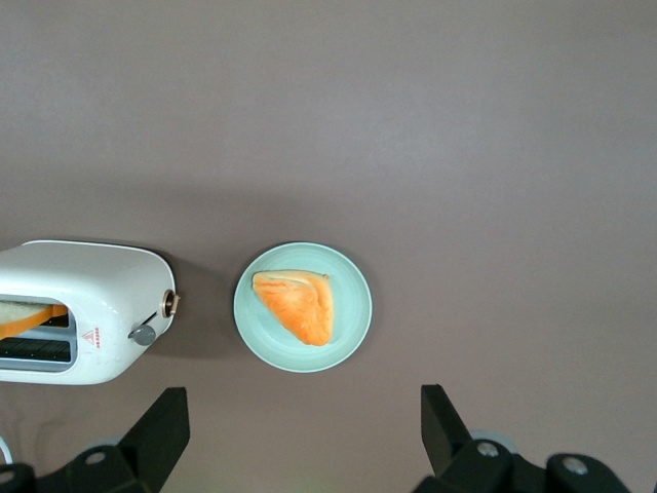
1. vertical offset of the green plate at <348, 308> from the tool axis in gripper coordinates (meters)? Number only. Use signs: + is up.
-0.092
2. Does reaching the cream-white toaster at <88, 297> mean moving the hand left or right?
left
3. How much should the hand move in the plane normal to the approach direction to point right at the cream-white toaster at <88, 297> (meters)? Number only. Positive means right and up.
(-0.255, -0.035)
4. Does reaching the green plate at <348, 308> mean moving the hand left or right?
right
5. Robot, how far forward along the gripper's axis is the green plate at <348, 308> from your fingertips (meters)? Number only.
0.425
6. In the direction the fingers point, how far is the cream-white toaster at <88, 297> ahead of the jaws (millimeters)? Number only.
264
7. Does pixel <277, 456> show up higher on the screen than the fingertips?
no
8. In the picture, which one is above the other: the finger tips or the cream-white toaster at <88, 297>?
the cream-white toaster at <88, 297>
